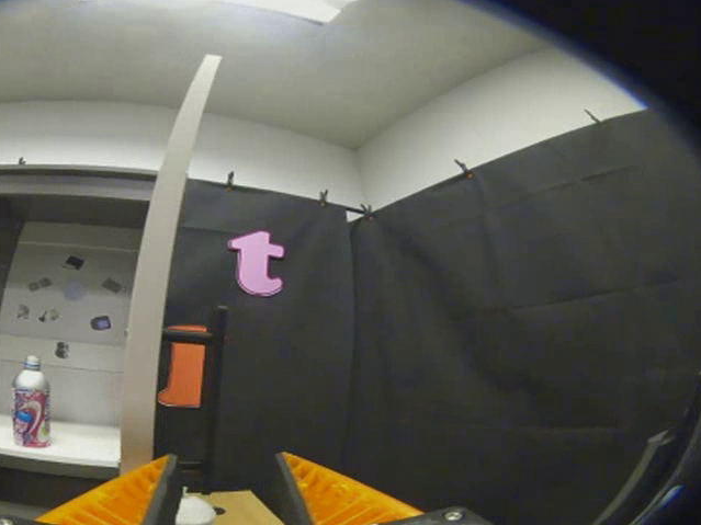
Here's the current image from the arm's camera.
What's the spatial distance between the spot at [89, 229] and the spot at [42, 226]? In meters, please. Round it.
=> Roughly 0.10 m.
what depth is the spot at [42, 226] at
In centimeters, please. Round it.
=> Roughly 49 cm.
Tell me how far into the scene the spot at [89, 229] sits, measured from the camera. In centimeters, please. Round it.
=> Roughly 55 cm.
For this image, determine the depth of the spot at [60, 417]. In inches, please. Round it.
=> Roughly 16 in.
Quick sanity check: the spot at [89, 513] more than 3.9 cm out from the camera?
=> Yes.
